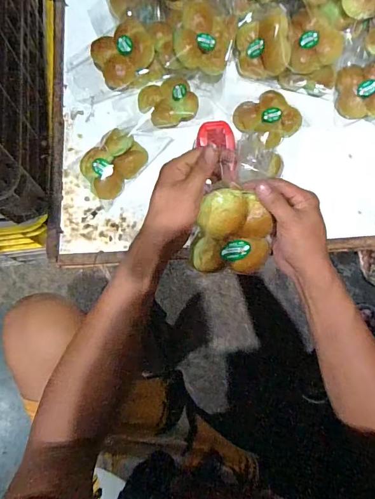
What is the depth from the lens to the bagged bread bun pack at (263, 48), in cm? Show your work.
Edge pixels: (267, 10), (267, 79)
True size parallel to the image plane ≈ 13.6 cm
Size in pixels = 79 − 10 = 69 px
Focal length ≈ 370 px
Distance = focal length × true size ÷ size in pixels = 370 × 13.6 ÷ 69 = 72.9 cm
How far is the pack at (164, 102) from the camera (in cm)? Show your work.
Edge pixels: (137, 102), (198, 102)
True size parallel to the image plane ≈ 12.1 cm
Size in pixels = 198 − 137 = 61 px
Distance = focal length × true size ÷ size in pixels = 370 × 12.1 ÷ 61 = 73.4 cm
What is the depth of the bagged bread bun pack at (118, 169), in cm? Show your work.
Edge pixels: (91, 191), (139, 144)
True size parallel to the image plane ≈ 12.7 cm
Size in pixels = √((139 − 91)² + (191 − 144)²) = 67 px
Distance = focal length × true size ÷ size in pixels = 370 × 12.7 ÷ 67 = 70.1 cm
